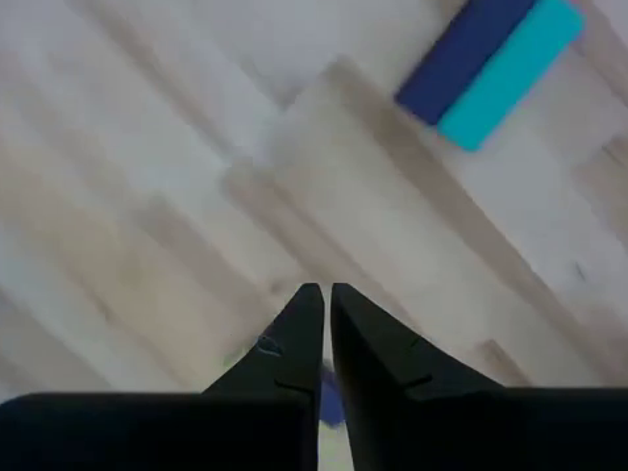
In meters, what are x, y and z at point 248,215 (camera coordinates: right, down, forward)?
(-0.040, -0.012, 0.255)

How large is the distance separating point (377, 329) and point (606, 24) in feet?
0.734

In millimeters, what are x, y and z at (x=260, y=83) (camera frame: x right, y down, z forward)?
(-30, -83, 232)

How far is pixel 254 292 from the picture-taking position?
0.886ft

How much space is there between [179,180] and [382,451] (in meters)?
0.214

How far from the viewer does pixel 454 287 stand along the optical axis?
10.27 inches

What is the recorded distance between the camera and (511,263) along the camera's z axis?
0.834 feet

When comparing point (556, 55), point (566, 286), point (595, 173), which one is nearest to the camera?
point (556, 55)

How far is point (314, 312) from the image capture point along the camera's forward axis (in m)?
0.087

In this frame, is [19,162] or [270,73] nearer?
[270,73]

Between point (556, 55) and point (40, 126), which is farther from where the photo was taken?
point (40, 126)

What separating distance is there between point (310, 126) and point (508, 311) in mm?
162

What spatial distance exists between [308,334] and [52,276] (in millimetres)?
265

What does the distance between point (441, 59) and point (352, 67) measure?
0.148 ft

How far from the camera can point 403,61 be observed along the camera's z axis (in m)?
0.225

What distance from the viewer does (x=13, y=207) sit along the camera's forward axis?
262 mm

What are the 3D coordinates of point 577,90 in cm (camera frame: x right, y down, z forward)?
(13.5, -7.5, 22.4)

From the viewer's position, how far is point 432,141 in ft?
0.774

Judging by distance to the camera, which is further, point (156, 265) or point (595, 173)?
point (156, 265)

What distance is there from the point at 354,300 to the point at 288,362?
0.032 m

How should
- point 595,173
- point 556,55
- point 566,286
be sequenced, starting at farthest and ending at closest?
1. point 566,286
2. point 595,173
3. point 556,55

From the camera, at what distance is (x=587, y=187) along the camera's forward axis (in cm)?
23.9

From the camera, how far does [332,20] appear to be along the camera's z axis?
22.0 centimetres
